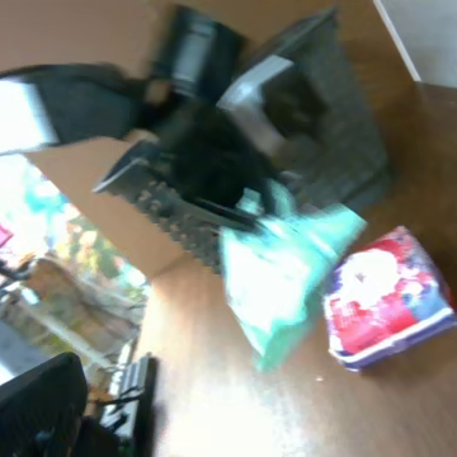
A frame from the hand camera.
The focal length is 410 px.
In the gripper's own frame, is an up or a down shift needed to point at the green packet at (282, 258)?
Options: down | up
down
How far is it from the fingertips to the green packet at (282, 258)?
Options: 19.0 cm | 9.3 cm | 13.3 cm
13.3 cm
